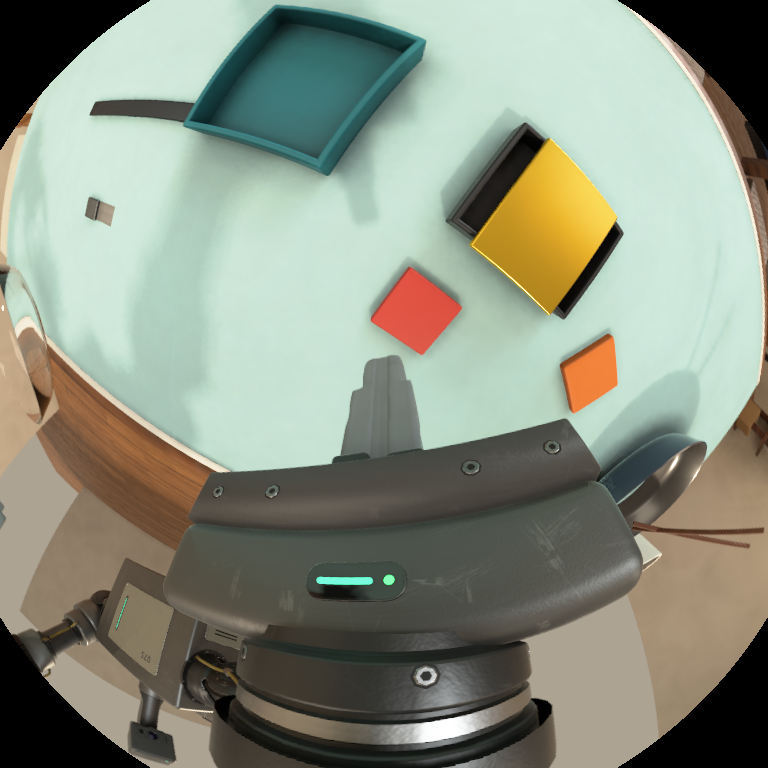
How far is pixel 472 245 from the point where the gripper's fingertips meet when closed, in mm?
108

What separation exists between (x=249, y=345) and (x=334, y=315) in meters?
0.09

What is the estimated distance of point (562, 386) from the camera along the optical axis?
0.26m

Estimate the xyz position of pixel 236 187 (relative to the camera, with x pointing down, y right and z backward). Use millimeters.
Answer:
(-163, -122, -159)

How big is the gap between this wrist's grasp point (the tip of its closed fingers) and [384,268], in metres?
0.10

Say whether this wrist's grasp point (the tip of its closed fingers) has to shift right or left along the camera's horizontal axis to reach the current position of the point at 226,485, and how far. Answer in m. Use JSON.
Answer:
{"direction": "left", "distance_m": 0.049}

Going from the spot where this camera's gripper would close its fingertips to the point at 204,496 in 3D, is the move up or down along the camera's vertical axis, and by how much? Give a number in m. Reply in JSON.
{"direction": "down", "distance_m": 0.041}

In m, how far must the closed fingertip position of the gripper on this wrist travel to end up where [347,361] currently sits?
0.10

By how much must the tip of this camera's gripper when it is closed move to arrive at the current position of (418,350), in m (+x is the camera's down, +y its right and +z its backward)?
(-0.022, 0.028, -0.076)

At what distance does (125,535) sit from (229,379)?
4916 mm

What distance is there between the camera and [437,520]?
5.0cm

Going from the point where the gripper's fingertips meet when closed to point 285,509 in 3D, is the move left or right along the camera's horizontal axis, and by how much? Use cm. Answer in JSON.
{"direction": "left", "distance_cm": 2.5}

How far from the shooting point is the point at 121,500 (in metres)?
2.10

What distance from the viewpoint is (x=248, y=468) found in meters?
0.33

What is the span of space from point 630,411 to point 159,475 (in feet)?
8.79

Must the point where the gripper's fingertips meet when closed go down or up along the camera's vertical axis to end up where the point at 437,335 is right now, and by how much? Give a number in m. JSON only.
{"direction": "up", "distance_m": 0.034}

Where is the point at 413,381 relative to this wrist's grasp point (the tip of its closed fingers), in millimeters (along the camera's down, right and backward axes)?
(4, 27, -104)

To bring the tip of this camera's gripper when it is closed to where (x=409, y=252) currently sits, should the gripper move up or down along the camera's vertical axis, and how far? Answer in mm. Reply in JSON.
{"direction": "up", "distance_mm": 96}

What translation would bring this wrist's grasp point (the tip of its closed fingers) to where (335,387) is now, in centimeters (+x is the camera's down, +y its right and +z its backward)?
(1.0, -4.9, -10.9)

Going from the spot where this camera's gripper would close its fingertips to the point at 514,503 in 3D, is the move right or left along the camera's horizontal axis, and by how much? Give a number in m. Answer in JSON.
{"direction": "right", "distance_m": 0.026}
